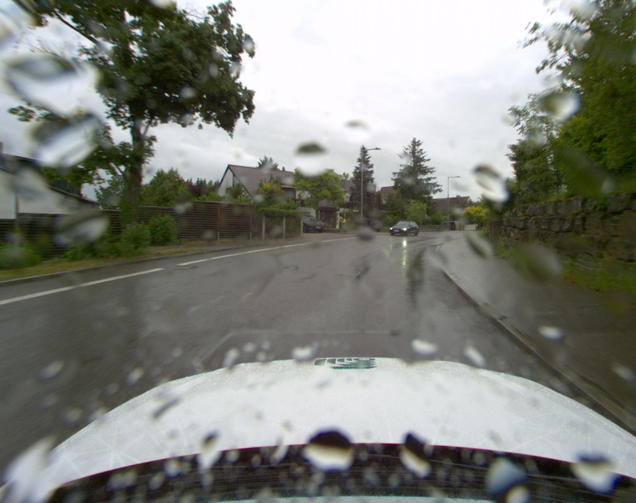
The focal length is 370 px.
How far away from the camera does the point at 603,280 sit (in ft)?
22.2

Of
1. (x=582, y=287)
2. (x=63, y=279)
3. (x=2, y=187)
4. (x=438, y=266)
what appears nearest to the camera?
(x=582, y=287)

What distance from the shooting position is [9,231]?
15.8 m

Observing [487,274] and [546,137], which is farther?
[546,137]

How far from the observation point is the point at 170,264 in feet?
36.9

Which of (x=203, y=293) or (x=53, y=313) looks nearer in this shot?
(x=53, y=313)

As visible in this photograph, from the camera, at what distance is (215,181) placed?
53186 millimetres

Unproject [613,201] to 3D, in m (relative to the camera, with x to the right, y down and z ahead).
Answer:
(6.14, -1.01, 7.32)

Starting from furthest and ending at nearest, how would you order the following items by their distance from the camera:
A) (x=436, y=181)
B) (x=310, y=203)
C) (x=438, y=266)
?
1. (x=436, y=181)
2. (x=310, y=203)
3. (x=438, y=266)

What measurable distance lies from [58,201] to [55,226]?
518cm

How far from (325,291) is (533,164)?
9.36m

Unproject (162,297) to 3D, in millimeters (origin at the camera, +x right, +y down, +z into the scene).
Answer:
(-2801, 796, 7065)

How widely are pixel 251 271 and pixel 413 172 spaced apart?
51.1 metres

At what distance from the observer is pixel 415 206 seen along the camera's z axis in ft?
168

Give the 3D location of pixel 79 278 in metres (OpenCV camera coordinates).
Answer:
(-5.36, 0.56, 8.87)

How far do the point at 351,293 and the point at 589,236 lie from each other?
541cm

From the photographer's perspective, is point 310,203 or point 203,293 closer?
point 203,293

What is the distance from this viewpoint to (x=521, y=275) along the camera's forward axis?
8834 millimetres

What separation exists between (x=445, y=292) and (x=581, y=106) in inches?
181

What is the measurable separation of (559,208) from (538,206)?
148 centimetres

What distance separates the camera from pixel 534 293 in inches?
263

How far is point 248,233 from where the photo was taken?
22.0 meters

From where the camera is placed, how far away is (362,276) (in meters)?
9.65
